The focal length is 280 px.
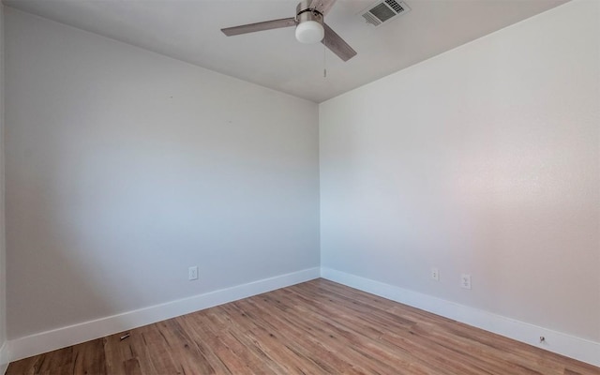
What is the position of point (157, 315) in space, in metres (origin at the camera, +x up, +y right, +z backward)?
(-1.12, -1.26, -2.43)

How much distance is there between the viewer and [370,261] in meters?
3.11

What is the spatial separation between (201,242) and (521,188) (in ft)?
9.03

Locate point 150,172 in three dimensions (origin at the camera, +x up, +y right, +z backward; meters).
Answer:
(0.14, -1.31, -2.43)

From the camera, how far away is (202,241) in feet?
8.91

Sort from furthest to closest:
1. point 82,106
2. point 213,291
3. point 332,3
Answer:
point 213,291 > point 82,106 > point 332,3

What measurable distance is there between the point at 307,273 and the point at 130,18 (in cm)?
311

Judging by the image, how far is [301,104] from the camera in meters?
3.62

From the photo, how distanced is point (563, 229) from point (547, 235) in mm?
99

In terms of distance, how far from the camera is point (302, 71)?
285cm

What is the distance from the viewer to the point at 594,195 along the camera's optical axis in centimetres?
178

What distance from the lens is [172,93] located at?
2572 mm

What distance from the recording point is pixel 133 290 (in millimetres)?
2328

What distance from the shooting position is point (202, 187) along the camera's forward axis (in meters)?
2.73

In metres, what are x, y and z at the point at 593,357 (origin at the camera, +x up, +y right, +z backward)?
(-1.08, 1.87, -1.76)

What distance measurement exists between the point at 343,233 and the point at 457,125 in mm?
1722

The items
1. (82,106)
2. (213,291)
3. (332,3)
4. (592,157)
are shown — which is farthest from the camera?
(213,291)

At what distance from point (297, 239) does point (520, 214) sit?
226cm

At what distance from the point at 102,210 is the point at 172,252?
2.18 ft

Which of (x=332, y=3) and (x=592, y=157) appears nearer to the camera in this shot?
(x=332, y=3)

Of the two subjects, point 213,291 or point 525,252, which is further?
point 213,291

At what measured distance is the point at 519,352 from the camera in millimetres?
1903

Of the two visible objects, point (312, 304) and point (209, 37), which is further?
point (312, 304)
